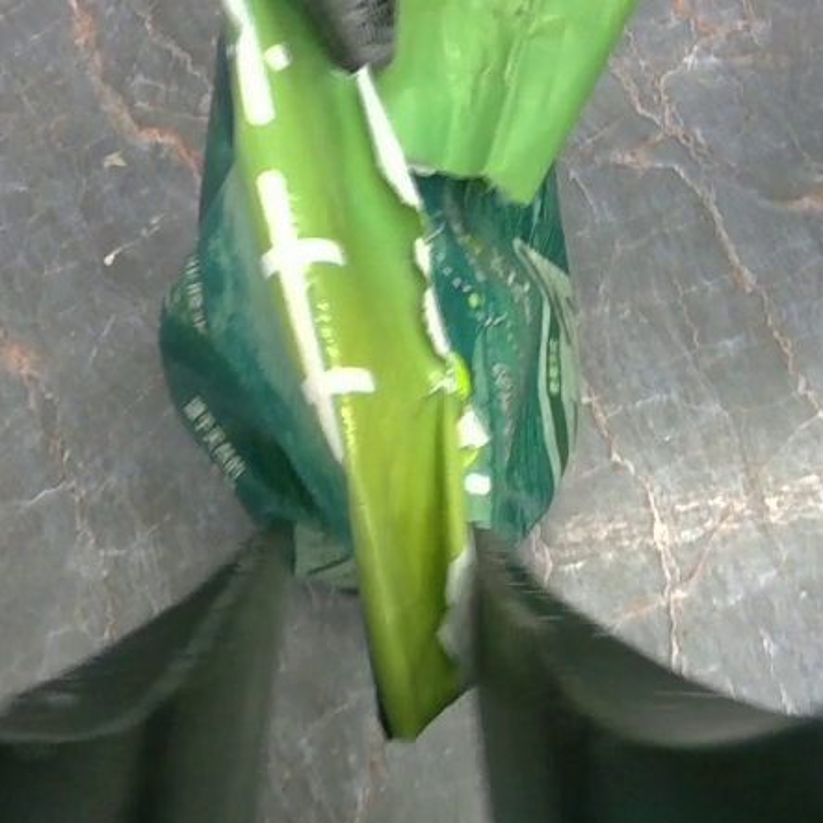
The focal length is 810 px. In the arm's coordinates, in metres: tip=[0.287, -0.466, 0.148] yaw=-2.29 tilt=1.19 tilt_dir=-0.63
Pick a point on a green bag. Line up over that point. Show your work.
Green bag: pixel (368, 344)
Going straight down, the gripper lands at: (461, 616)
Error right in the picture ~ 0.007 m (measured in the arm's xy plane; from this camera angle, the point appears left of the landing spot)
Error up in the picture ~ 0.024 m
Picture right, in the arm's axes = (cos(yaw), sin(yaw)) = (cos(-2.29), sin(-2.29)) = (-0.659, -0.752)
Picture up, in the arm's axes = (-sin(yaw), cos(yaw)) = (0.752, -0.659)
Move = error right * picture right + error up * picture up = 0.007 * (-0.659, -0.752) + 0.024 * (0.752, -0.659) = (0.013, -0.021) m
New position = tip + move = (0.287, -0.466) + (0.013, -0.021) = (0.300, -0.487) m
Length of the move = sqrt(0.013**2 + (-0.021)**2) = 0.025 m
Lined up before moving (within 0.02 m)? 0.025 >= 0.02, so no
